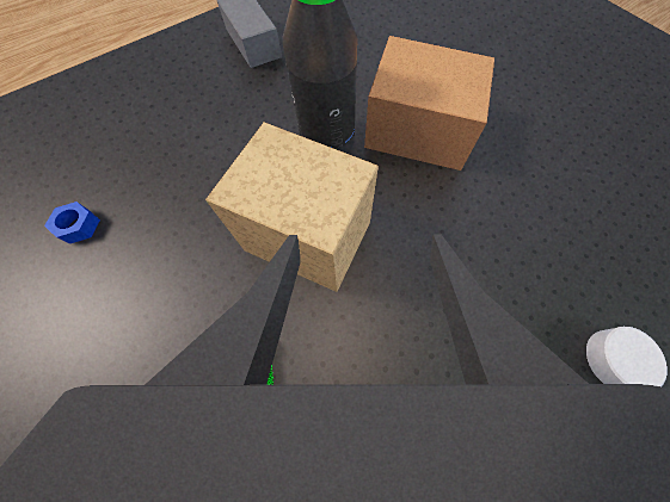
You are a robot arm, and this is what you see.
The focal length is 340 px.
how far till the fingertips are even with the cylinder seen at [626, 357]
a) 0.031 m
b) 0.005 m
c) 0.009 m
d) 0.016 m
a)
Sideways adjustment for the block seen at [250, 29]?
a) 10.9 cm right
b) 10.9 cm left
b)
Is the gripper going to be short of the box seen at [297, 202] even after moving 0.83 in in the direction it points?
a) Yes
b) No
a)
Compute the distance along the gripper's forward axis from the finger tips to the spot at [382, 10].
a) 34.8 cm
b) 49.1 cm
a)
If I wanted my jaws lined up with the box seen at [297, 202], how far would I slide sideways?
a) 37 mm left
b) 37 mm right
a)
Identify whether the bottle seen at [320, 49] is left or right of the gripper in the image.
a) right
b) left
b)
